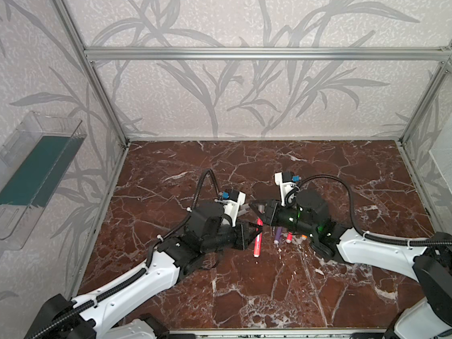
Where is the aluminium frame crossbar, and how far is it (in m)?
(94, 55), 0.955 m
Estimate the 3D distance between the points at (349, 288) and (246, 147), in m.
0.639
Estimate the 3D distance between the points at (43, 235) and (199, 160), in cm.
55.4
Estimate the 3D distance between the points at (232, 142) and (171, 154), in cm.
25.1
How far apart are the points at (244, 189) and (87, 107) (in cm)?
61.6
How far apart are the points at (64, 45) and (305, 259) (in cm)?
98.4
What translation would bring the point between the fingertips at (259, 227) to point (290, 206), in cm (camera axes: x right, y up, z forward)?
7.8, 6.2, -4.4
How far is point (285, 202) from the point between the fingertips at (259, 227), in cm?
11.0
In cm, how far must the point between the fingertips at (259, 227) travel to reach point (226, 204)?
12.7
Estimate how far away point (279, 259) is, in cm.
91.1
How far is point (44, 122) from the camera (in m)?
0.799
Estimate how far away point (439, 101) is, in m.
1.070
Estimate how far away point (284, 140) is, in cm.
124.2
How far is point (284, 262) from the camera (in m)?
0.904
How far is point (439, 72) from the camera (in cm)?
101.6
